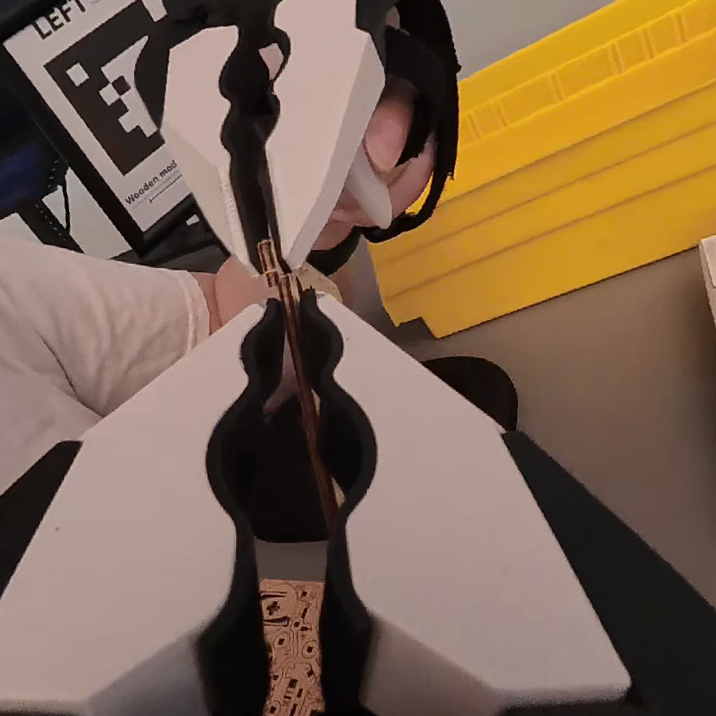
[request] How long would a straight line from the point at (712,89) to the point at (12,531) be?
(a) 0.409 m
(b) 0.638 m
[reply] a
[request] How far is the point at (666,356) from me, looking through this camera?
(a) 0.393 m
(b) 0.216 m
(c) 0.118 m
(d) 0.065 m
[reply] a
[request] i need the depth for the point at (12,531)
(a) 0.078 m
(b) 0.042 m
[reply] a
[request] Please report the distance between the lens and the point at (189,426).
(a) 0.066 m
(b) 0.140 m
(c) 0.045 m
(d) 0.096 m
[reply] d
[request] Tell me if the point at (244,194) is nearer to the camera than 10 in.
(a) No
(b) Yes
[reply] b
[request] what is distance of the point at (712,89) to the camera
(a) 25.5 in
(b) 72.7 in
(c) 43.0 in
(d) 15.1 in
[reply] d
